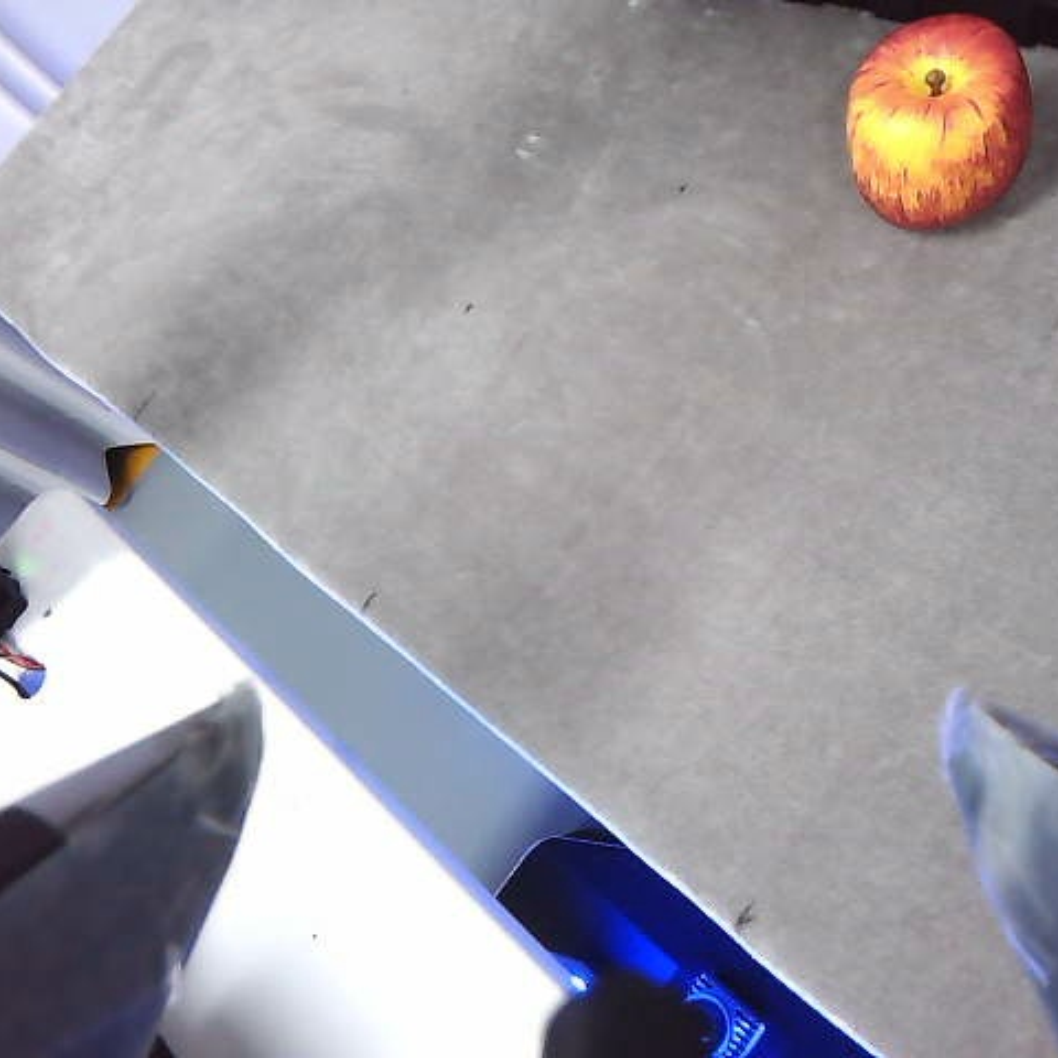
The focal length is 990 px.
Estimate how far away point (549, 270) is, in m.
0.49
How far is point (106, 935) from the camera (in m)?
0.10
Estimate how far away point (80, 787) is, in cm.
9.9
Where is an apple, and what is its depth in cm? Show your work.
Position in the image: (937, 98)
Opposite edges: (847, 121), (1030, 121)
Apparent span = 1030 - 847 = 183 px
Actual span: about 6.6 cm
Depth = focal length * actual span / apparent span = 990 * 6.6 / 183 = 35.7 cm
